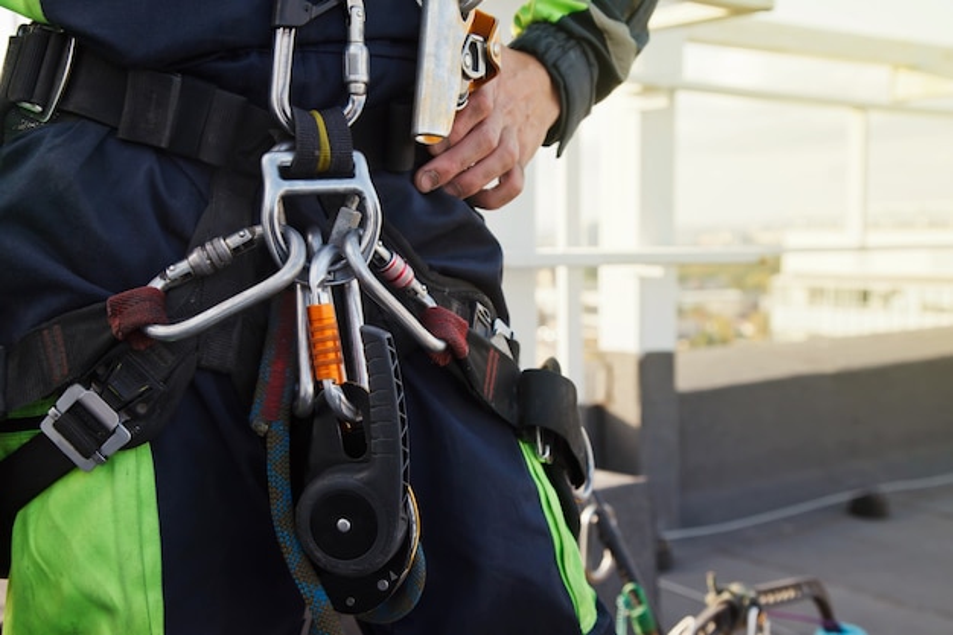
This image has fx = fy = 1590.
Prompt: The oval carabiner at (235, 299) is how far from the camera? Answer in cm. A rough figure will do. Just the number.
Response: 88

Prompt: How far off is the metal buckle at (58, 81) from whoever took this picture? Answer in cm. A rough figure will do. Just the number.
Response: 91

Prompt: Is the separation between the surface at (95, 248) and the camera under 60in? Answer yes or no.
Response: yes

